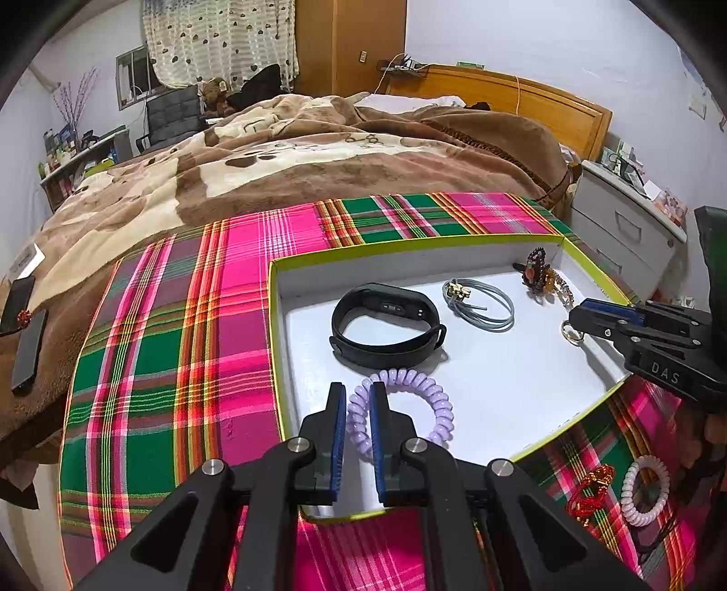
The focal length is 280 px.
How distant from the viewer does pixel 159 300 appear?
0.191 metres

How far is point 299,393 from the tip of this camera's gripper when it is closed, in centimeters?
3.7

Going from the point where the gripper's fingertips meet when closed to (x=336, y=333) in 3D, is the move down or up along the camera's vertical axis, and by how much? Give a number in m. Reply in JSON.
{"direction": "up", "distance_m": 0.026}

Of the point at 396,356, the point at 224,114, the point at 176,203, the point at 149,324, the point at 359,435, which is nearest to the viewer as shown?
the point at 359,435

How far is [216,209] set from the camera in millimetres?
414

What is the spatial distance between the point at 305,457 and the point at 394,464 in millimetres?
26

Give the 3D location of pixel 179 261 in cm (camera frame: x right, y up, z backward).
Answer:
(-17.6, 5.4, -22.6)

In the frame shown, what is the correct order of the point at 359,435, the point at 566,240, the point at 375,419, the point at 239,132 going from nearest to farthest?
the point at 375,419, the point at 359,435, the point at 566,240, the point at 239,132

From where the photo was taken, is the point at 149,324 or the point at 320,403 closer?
the point at 320,403

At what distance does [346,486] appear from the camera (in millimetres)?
112

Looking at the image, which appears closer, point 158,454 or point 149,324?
point 158,454

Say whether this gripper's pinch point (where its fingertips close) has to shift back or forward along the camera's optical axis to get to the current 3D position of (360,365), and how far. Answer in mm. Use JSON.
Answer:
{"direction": "forward", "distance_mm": 26}

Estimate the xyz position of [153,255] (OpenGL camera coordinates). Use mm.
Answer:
(-222, 67, -234)

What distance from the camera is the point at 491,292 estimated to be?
0.204 meters

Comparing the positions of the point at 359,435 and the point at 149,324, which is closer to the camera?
the point at 359,435

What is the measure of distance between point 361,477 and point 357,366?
0.207 ft

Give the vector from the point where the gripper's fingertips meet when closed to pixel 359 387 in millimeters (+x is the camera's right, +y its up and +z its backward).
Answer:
(-1, -2, -15)

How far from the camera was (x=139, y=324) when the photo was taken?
17.2 centimetres

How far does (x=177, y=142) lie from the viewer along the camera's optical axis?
1291mm

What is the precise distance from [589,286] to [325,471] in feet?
0.924

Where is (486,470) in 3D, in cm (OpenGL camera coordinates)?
(3.6, -4.4, -6.6)

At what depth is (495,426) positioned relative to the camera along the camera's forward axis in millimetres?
132

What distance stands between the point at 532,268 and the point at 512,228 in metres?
0.125

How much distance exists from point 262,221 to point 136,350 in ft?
0.595

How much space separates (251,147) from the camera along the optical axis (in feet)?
2.323

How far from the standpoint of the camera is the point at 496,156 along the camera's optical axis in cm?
65.5

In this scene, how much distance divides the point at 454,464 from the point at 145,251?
339 millimetres
